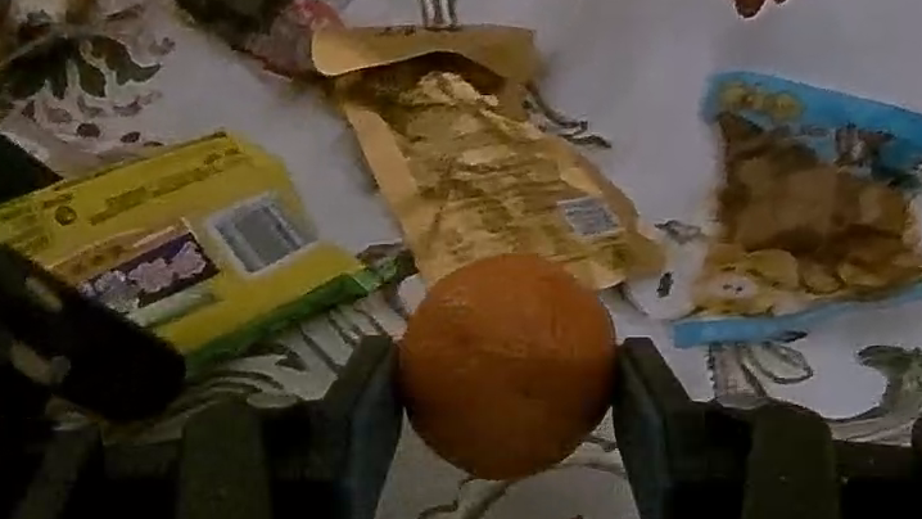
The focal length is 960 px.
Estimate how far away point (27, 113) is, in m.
0.253
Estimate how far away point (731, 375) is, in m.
0.207
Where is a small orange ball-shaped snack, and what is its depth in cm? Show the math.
Pixel: (507, 356)
Edge pixels: (436, 451), (577, 279)
Span in pixels = √((577 − 436)² + (451 − 279)²) = 222 px
True span ≈ 3.3 cm
Depth = focal length × true span / span in pixels = 960 × 3.3 / 222 = 14.3 cm
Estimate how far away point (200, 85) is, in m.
0.269
